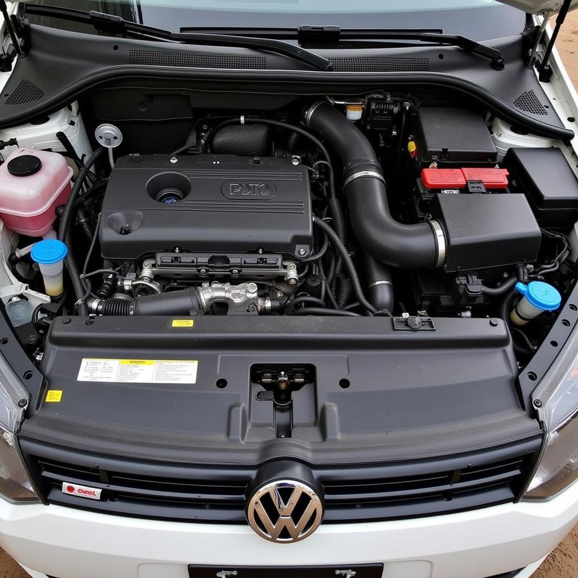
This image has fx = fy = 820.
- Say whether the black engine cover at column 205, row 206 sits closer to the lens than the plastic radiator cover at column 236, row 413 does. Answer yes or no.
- No.
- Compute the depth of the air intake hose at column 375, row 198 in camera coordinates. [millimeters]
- Roughly 1776 mm.
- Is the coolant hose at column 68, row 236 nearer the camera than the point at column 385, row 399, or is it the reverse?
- The closer one is the point at column 385, row 399.
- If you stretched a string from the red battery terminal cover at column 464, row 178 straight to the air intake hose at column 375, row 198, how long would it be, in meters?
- About 0.216 m apart.
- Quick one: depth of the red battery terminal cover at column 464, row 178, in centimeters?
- 182.4 cm or so.
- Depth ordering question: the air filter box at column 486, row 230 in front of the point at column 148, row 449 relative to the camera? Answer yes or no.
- No.
